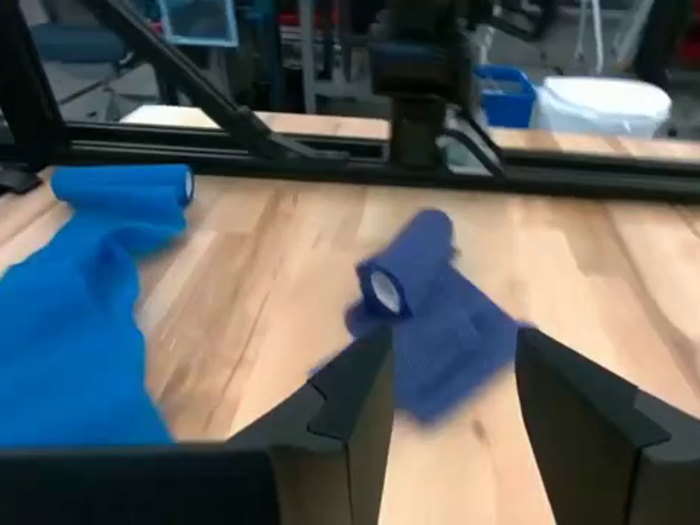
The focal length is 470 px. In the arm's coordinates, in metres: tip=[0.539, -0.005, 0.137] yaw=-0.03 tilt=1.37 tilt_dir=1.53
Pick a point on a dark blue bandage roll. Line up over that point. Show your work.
Dark blue bandage roll: at (400, 271)
Going straight down, the gripper lands: below the image
Error right in the image: about -0.015 m
Error up in the image: about 0.165 m
Image right, in the arm's axes = (cos(yaw), sin(yaw)) = (cos(-0.03), sin(-0.03)) = (1.000, -0.030)
Image up, in the arm's axes = (-sin(yaw), cos(yaw)) = (0.030, 1.000)
Move = error right * image right + error up * image up = -0.015 * (1.000, -0.030) + 0.165 * (0.030, 1.000) = (-0.010, 0.165) m
Target = tip + move = (0.539, -0.005) + (-0.010, 0.165) = (0.529, 0.160) m
Distance to move = sqrt((-0.010)^2 + 0.165^2) = 0.165 m
Lined up before moving (within 0.02 m)? 0.165 >= 0.02, so no
